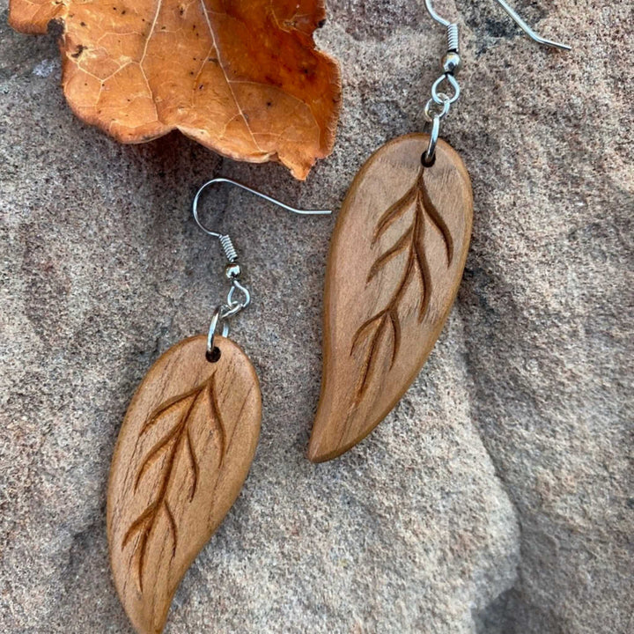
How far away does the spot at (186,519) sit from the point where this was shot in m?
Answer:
0.13 m
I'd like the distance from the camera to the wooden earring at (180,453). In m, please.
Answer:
0.13 m
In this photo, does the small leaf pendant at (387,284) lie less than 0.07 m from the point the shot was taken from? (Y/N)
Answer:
N
